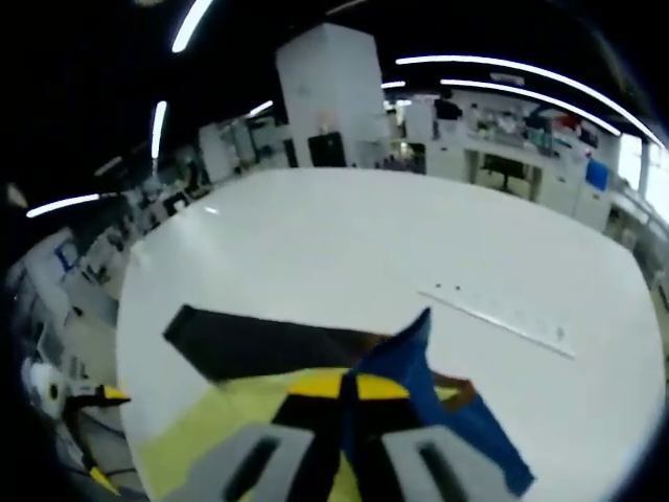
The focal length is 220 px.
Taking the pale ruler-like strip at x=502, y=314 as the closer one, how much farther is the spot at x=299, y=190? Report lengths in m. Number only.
0.582
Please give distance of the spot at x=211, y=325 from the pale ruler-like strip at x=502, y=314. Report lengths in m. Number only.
0.486
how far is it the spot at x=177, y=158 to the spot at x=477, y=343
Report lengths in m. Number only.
5.861
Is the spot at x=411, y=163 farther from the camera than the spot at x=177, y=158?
No.
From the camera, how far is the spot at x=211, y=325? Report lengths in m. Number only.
0.338
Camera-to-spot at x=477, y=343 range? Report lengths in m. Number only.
0.244
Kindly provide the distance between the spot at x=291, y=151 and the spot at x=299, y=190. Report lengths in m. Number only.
2.534
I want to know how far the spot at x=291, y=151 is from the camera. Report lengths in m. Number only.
2.853
